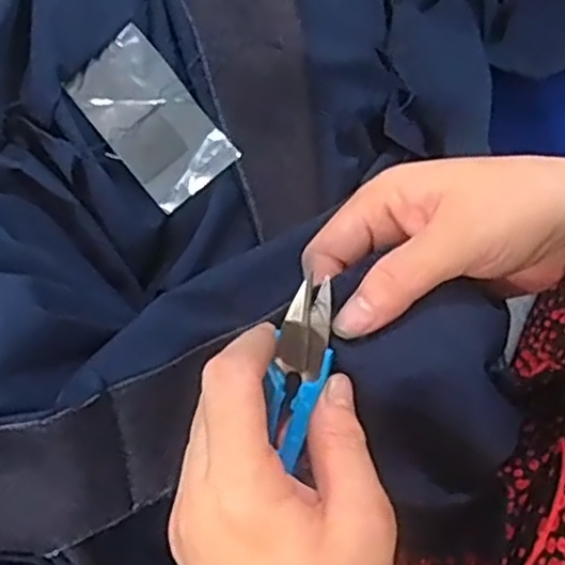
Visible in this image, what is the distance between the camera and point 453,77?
0.527 metres

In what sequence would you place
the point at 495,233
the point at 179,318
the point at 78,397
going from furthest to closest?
the point at 179,318, the point at 78,397, the point at 495,233

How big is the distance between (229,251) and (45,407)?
0.138m

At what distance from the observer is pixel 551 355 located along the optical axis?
475 mm

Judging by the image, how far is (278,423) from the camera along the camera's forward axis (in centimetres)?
29.8

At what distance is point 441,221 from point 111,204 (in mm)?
202

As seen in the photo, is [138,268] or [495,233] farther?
[138,268]

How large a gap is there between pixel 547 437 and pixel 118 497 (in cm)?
22.5

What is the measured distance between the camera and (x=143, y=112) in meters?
0.406

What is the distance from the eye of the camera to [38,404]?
1.131 feet

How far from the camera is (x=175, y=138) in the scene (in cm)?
41.1

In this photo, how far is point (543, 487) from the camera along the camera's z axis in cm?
33.2

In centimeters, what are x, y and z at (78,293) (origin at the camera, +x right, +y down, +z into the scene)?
(-10.4, 0.5, 38.1)

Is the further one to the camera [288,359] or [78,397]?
[78,397]

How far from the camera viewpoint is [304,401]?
11.26 inches

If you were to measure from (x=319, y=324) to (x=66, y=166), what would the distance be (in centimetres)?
19.0

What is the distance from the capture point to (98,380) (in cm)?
35.8

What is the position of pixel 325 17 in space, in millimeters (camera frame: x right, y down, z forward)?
(26, -162, 451)

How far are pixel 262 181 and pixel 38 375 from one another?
16.3cm

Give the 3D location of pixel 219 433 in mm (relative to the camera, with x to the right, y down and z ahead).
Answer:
(-21, 49, 246)

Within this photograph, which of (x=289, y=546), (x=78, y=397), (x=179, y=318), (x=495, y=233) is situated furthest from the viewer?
(x=179, y=318)

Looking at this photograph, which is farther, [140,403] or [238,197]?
[238,197]

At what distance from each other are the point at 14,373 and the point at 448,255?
20.1 cm
